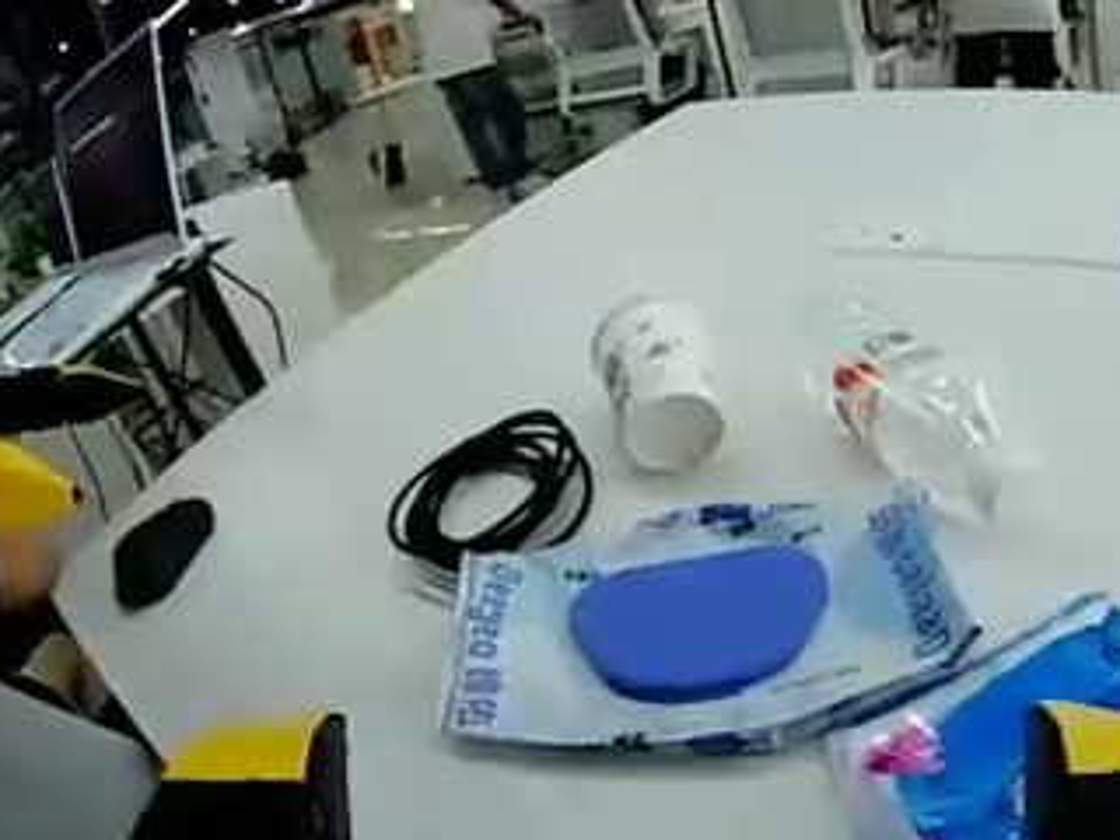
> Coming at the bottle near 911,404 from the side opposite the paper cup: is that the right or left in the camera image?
right
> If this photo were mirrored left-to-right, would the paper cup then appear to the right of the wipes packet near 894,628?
yes
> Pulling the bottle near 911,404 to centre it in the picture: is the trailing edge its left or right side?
right
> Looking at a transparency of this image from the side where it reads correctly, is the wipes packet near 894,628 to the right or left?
right
